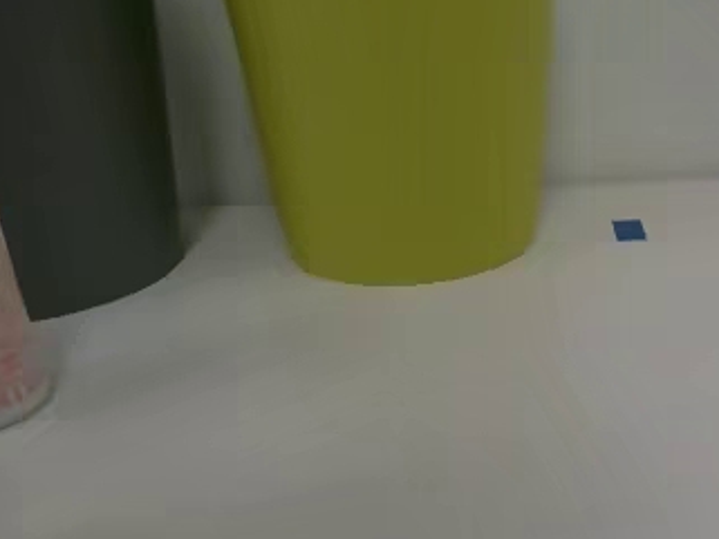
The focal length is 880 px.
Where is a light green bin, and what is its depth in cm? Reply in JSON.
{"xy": [393, 27], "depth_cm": 42.5}
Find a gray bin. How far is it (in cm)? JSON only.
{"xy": [52, 27], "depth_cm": 42.5}
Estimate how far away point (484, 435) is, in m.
0.36
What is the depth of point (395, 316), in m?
0.46
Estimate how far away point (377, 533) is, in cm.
30.4
